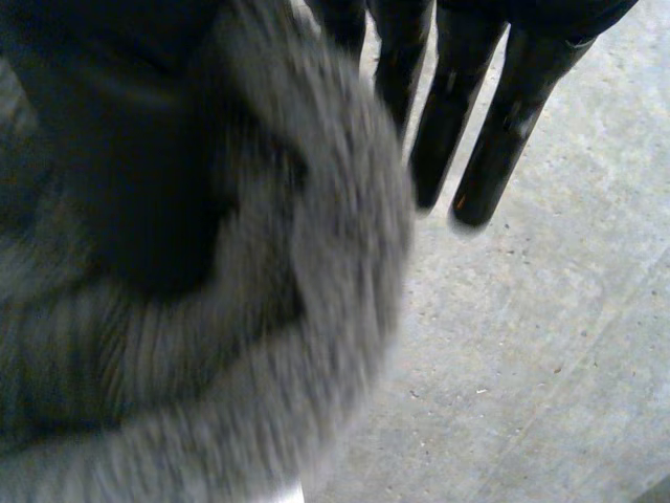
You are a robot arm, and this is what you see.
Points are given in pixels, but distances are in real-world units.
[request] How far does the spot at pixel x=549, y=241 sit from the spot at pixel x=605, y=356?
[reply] 249 millimeters.
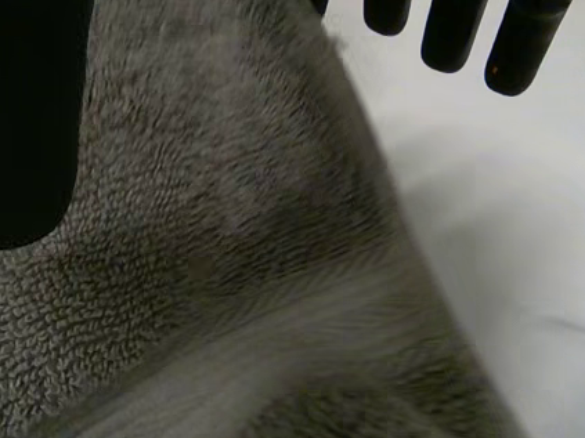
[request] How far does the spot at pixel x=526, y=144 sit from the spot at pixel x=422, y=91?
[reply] 58 millimeters.
